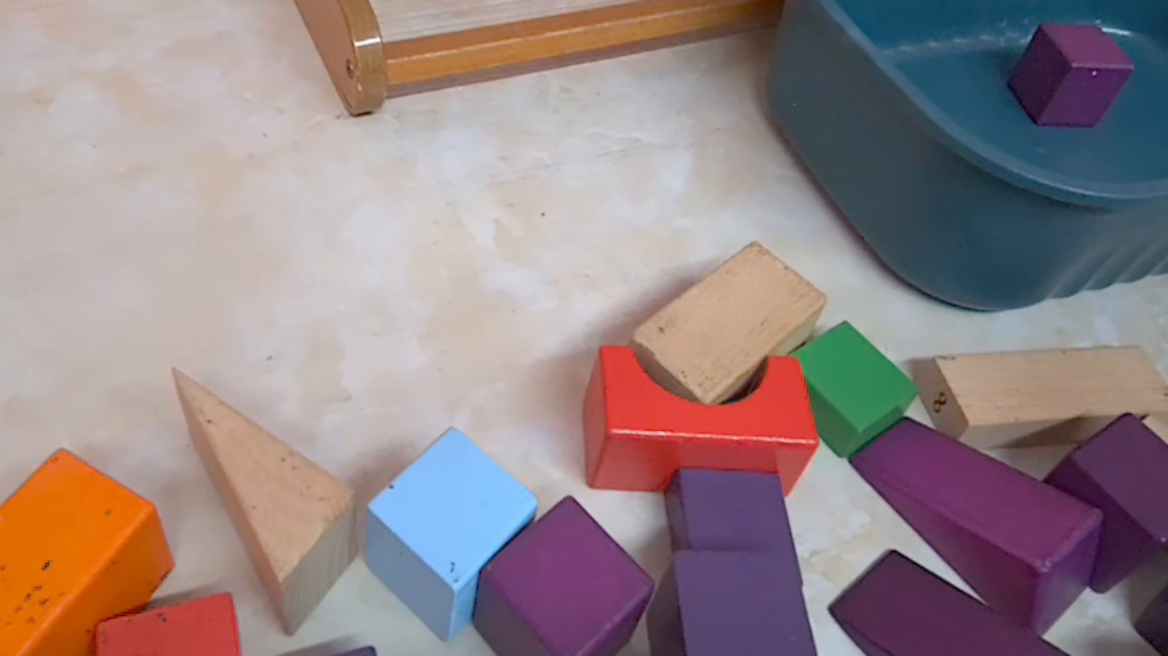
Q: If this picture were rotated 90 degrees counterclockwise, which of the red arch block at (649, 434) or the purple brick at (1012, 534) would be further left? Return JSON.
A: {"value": "the red arch block"}
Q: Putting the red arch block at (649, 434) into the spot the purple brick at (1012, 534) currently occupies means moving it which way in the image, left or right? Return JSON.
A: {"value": "right"}
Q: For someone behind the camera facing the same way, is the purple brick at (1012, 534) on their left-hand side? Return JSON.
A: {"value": "no"}
